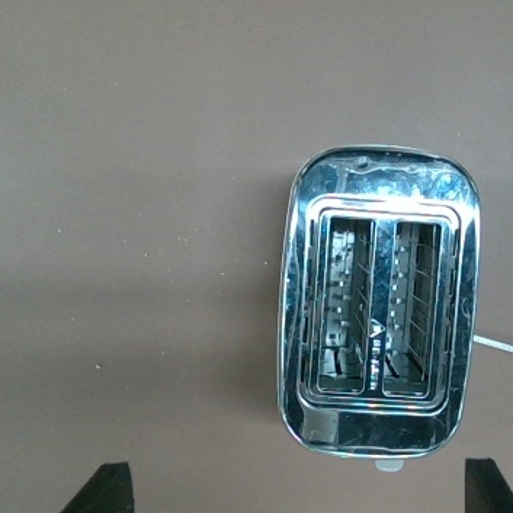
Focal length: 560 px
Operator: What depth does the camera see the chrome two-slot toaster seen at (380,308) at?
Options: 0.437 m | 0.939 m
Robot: 0.437 m
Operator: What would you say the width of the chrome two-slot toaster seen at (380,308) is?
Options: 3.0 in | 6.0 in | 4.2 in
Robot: 6.0 in
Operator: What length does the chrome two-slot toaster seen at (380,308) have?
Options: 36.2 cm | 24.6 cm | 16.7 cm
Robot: 24.6 cm
